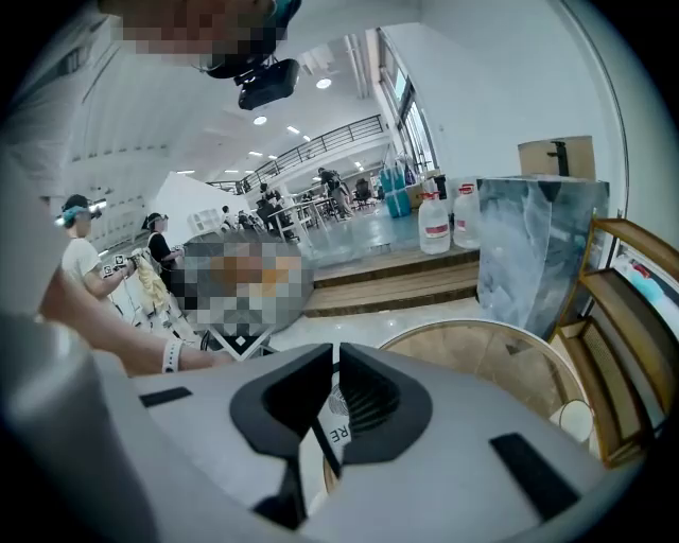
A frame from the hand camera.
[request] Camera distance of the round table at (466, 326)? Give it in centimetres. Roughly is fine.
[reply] Around 39 cm.
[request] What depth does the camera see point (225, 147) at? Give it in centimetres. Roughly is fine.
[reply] That's 516 cm.
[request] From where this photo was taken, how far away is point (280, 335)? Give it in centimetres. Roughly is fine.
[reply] It's about 130 cm away.
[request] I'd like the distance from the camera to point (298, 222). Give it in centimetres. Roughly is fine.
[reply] Roughly 271 cm from the viewpoint.
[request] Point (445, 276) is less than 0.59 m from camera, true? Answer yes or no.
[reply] no
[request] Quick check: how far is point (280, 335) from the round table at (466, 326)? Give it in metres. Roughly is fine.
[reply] Somewhere around 1.34 m.
